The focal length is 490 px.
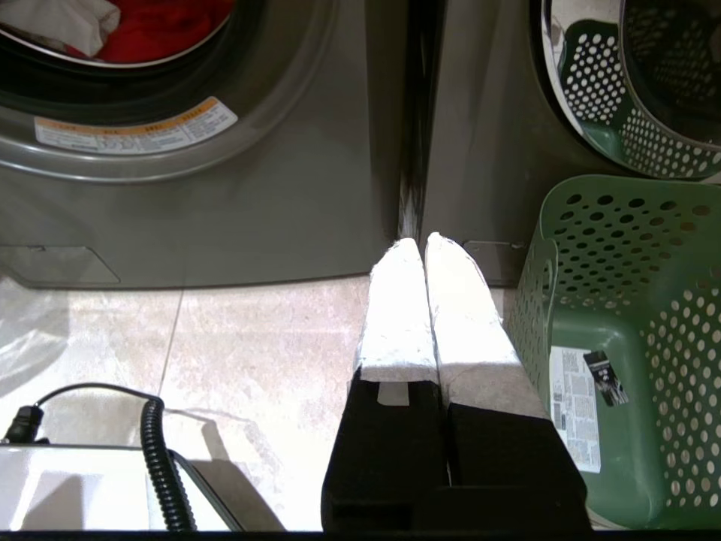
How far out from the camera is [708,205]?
0.56m

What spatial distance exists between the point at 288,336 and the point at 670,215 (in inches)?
22.86

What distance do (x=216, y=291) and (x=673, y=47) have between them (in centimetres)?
72.4

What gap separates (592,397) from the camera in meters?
0.72

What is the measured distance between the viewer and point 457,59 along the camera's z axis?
478 mm

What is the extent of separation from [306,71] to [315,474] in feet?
1.74

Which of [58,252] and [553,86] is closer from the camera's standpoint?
[553,86]

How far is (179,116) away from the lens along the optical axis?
0.58m

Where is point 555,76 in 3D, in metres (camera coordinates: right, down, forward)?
(0.189, -0.188, 0.458)

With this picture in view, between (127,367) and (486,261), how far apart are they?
23.38 inches

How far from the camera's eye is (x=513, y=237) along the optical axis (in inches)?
27.32

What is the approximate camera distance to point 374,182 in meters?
0.65

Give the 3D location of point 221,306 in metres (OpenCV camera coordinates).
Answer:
(-0.234, 0.062, 0.836)

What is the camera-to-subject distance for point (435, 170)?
620mm

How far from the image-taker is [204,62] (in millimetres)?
531

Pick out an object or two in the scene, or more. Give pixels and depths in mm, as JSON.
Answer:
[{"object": "white sticker", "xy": [580, 409], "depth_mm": 715}]

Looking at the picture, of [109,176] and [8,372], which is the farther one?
[8,372]

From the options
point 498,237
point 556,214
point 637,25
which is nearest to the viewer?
point 637,25
